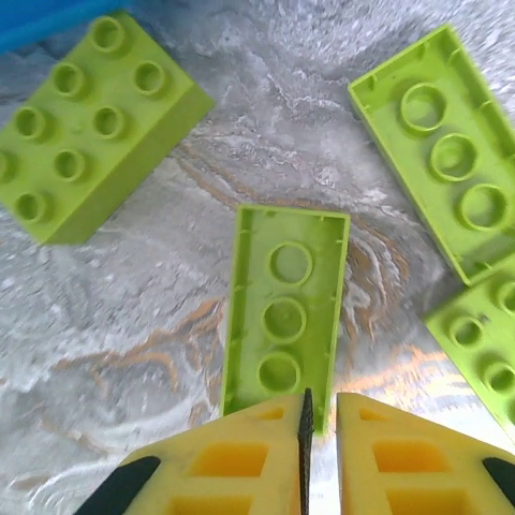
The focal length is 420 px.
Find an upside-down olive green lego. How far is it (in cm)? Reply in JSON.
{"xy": [285, 302], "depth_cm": 11.8}
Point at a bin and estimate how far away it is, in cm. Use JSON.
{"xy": [25, 24], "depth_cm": 10.8}
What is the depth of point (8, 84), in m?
0.14
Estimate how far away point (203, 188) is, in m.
0.13
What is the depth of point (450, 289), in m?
0.13
